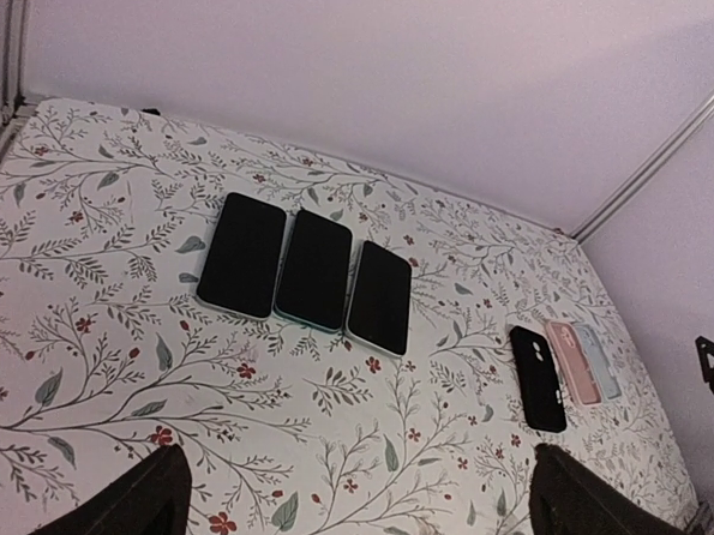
Estimate the camera's range to pixel (346, 311). Use centimetres. Round it. Don't use digits.
Forty-one centimetres.
Please report the distance between the lens and pixel (221, 41). Use centimetres. Round it. Don't use digits.
Forty-two centimetres.
Which of pixel (594, 446) or pixel (209, 420) is the shorter distance from the camera?
Pixel (209, 420).
What distance is pixel (453, 236) from the camera at? Use centimetres. Round it. Don't use digits.
Sixty-one centimetres.
Range to pixel (355, 203)? Use centimetres. Round it. Don't use digits.
Fifty-four centimetres.
Pixel (531, 2): more than 20 centimetres from the lens or not?
Yes.
